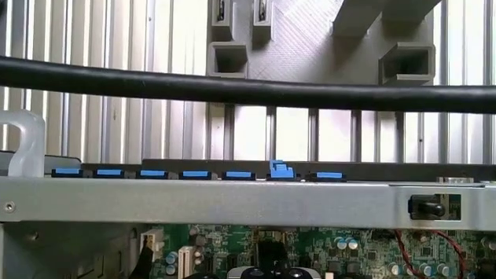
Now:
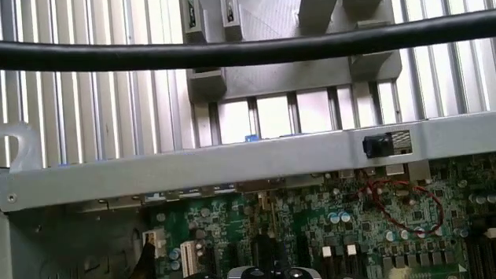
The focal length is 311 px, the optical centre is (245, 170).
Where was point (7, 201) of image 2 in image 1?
[4, 210]
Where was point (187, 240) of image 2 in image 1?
[186, 245]
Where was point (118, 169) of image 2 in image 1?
[131, 191]
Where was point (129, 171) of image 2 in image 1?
[145, 196]
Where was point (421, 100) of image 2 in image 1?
[447, 132]
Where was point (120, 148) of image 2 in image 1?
[126, 139]
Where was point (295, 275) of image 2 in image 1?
on the gripper
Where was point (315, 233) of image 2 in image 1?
[319, 255]
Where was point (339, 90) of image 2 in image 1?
[363, 111]
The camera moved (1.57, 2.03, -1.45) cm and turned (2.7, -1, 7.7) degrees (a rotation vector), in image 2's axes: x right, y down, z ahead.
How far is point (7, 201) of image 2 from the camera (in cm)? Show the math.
In image 1: (4, 210)
Lens distortion: small
Corrected for the turn = (4, 210) rotated by (-2.7, 1, -7.7) degrees = (19, 256)
Parallax in y = 256 - 201 = 55 px
Pixels from centre = 256 - 170 = 86 px
Depth = (focal length × move down - pixels from centre × move ahead) / parallax = (311 × 2.03 - 86 × (-1.45)) / 55 = (631.33 - (-124.7)) / 55 = 756.03 / 55 = 13.7 cm
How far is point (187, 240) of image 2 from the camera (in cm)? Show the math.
In image 1: (186, 245)
Lens distortion: small
Corrected for the turn = (186, 245) rotated by (-2.7, 1, -7.7) degrees = (203, 267)
Parallax in y = 267 - 240 = 27 px
Pixels from centre = 267 - 170 = 97 px
Depth = (focal length × move down - pixels from centre × move ahead) / parallax = (311 × 2.03 - 97 × (-1.45)) / 27 = (631.33 - (-140.65)) / 27 = 771.98 / 27 = 28.6 cm
